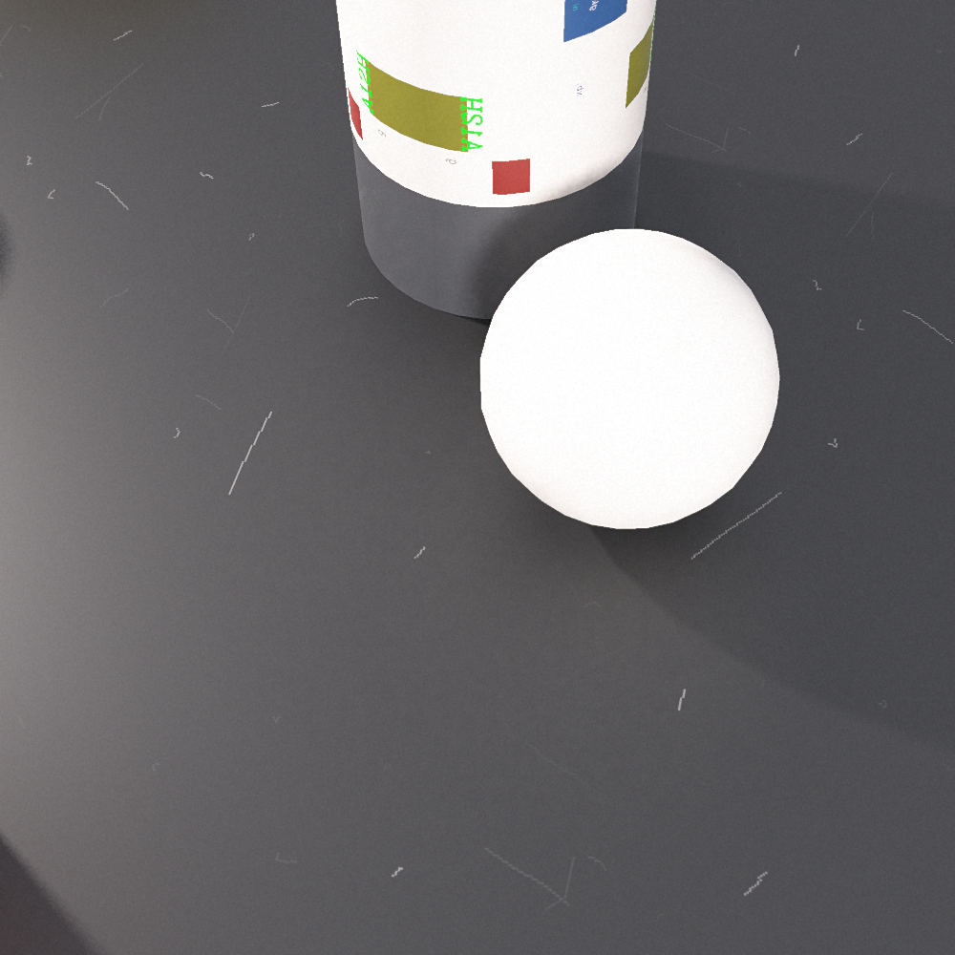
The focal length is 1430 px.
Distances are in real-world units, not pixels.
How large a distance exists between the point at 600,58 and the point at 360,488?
11.5 centimetres

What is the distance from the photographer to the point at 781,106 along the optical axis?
427 mm

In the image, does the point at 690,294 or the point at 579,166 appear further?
the point at 579,166

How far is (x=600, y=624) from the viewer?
32.4 cm

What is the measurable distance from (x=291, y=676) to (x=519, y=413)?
0.08 m

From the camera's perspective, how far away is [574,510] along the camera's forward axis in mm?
313

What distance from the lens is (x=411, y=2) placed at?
0.30 metres

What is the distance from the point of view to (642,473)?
0.973 feet

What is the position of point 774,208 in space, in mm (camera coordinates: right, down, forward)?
(83, -75, 401)

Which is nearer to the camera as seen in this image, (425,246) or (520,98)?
(520,98)

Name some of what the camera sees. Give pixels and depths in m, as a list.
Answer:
- ball [629,378]: 0.289 m

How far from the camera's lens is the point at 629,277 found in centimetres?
29.5

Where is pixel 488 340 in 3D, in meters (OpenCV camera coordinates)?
(0.002, -0.030, 0.314)

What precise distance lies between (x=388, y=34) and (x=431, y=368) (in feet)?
0.29

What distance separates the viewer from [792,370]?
14.44 inches

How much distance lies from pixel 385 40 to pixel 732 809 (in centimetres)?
18.3

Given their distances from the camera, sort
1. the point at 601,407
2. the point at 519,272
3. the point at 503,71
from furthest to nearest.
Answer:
the point at 519,272
the point at 503,71
the point at 601,407

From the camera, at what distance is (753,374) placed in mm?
299
